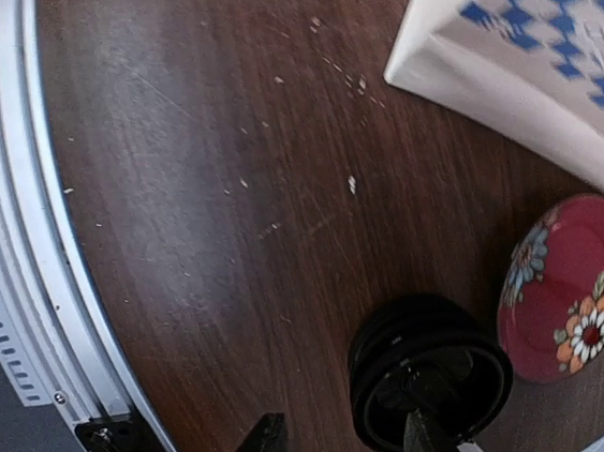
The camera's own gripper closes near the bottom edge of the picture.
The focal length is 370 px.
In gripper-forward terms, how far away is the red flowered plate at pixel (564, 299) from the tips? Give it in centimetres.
15.1

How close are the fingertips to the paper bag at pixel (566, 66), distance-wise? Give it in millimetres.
150

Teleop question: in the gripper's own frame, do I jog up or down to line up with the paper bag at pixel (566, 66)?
up

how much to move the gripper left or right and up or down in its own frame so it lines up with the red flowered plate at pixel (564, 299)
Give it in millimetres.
180 right / 60 down

